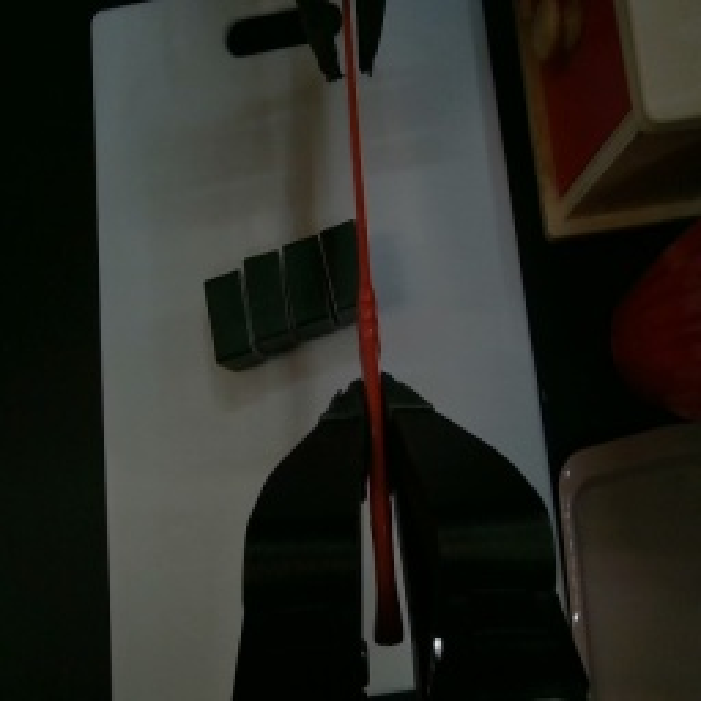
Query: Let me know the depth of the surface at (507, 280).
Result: around 9.8 in
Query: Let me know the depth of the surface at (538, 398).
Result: around 9.5 in
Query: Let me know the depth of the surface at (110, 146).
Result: around 10.7 in
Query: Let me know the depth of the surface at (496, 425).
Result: around 9.5 in
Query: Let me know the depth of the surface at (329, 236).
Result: around 8.9 in
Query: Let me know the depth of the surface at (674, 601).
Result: around 8.9 in
